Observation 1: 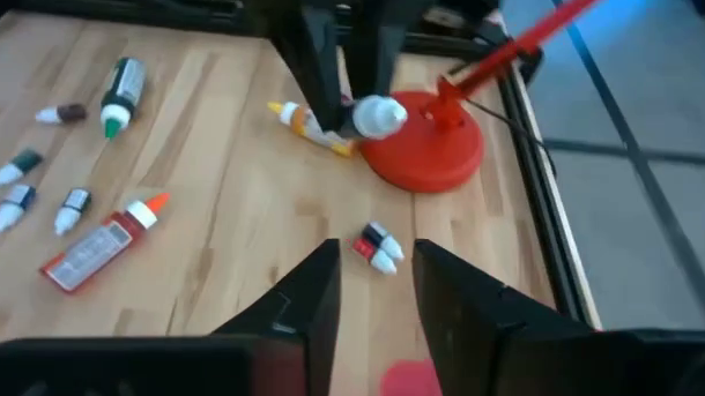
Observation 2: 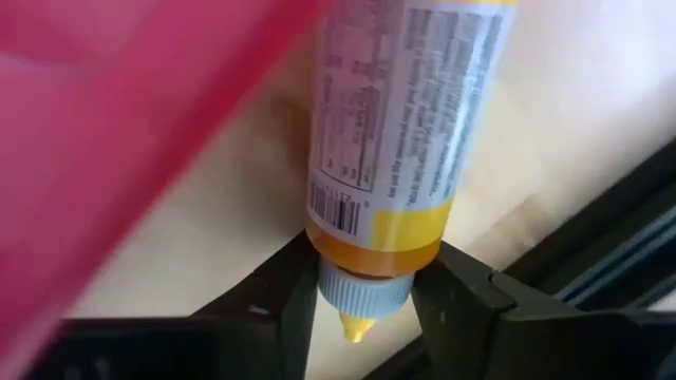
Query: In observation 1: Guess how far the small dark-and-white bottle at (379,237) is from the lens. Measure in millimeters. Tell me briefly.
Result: The camera is 373 mm from the small dark-and-white bottle at (379,237).
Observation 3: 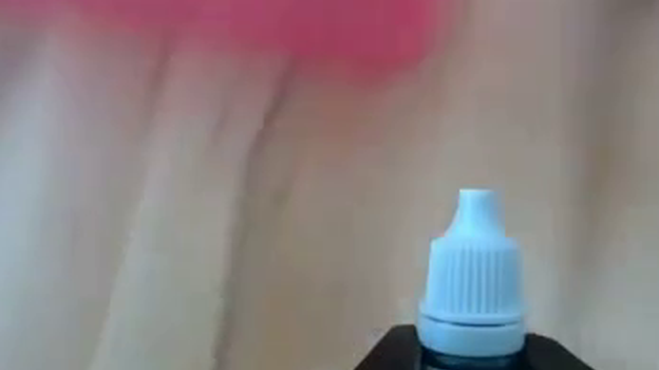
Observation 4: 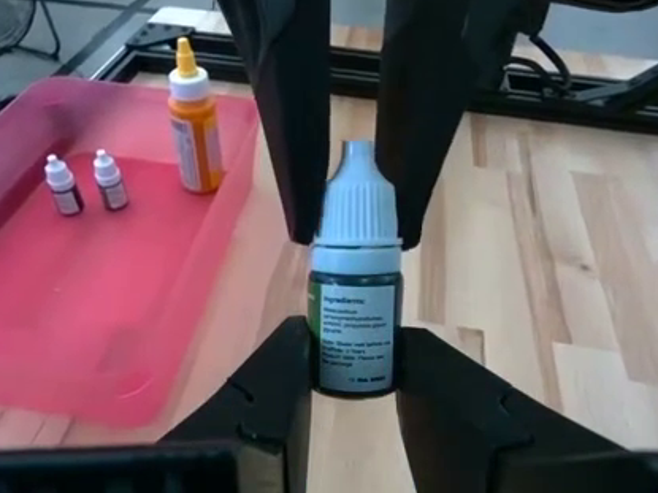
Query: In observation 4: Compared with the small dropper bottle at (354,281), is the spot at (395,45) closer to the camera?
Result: no
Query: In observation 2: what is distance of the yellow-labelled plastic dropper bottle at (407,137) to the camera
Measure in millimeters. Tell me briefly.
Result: Somewhere near 65 mm.
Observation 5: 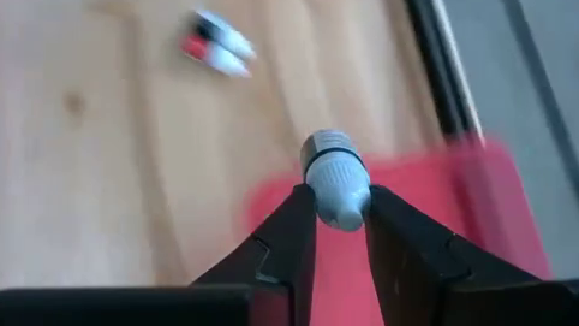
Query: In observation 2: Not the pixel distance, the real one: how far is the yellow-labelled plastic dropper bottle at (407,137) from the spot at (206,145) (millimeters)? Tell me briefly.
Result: Estimated: 51 mm.
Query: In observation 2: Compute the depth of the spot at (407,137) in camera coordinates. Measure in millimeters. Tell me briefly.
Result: It's about 65 mm away.
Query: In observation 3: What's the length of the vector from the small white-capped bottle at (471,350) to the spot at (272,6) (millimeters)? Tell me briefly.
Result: I get 148 mm.
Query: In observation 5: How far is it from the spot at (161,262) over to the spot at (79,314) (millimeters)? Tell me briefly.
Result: Roughly 240 mm in a straight line.
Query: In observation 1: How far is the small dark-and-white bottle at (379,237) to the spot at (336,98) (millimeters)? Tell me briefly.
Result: 216 mm or so.
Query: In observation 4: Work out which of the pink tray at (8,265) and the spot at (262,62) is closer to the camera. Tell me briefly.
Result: The spot at (262,62), it seems.
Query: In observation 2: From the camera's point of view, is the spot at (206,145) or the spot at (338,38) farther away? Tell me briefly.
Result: The spot at (206,145), it's more distant.
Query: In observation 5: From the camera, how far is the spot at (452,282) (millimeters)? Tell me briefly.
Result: Roughly 61 mm.
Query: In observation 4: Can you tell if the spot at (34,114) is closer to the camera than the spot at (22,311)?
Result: no
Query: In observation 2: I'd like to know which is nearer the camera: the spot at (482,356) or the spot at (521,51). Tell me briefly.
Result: The spot at (482,356) is closer to the camera.
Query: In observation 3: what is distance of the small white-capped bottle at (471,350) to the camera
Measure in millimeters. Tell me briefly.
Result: Its depth is about 88 mm.
